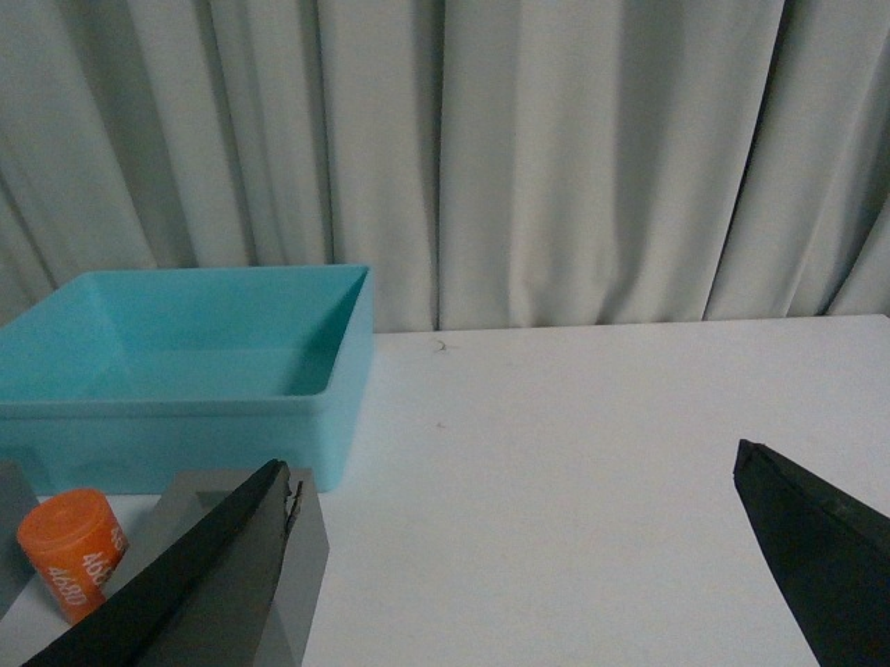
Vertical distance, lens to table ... 341 mm
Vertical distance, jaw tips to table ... 270 mm
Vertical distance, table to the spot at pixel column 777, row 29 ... 318 mm
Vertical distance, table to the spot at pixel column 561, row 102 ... 258 mm
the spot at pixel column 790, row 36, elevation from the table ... 311 mm
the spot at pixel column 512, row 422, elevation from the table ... 0 mm
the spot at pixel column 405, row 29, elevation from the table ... 324 mm
